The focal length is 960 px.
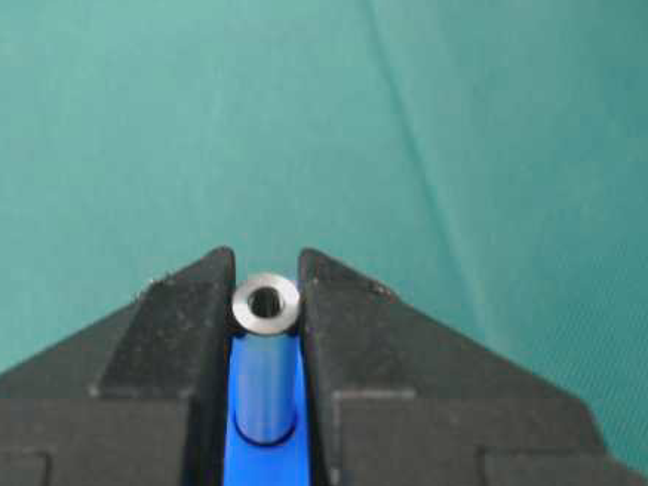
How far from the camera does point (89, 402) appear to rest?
9.3 centimetres

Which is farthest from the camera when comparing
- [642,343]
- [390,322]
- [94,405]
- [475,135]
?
[475,135]

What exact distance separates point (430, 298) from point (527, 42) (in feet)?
0.328

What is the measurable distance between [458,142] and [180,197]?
3.37 inches

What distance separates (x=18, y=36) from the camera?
30.7 centimetres

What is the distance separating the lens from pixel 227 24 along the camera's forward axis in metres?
0.314

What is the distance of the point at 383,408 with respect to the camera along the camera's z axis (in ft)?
0.310

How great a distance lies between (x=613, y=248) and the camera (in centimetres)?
27.8

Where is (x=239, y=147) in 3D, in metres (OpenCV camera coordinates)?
(-0.025, -0.029, 0.290)

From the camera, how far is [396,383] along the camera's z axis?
0.100 m

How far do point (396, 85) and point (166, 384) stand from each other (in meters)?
0.219

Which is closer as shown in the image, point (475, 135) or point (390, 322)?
point (390, 322)

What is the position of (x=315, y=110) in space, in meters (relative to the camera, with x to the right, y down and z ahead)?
(-0.003, -0.041, 0.298)

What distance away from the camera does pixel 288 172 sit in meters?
0.286

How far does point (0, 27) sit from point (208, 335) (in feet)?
0.752

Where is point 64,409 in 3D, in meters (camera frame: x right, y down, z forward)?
(-0.025, 0.016, 0.091)

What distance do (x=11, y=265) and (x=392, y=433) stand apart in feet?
0.657

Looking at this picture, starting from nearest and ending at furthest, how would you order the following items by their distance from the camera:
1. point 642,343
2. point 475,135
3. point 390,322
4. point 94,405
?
point 94,405 < point 390,322 < point 642,343 < point 475,135

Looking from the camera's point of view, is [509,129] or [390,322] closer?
[390,322]

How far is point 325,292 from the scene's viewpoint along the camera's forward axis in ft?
0.421

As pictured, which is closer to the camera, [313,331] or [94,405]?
[94,405]

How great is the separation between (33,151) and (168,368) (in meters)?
0.200

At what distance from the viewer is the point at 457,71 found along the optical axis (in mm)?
308
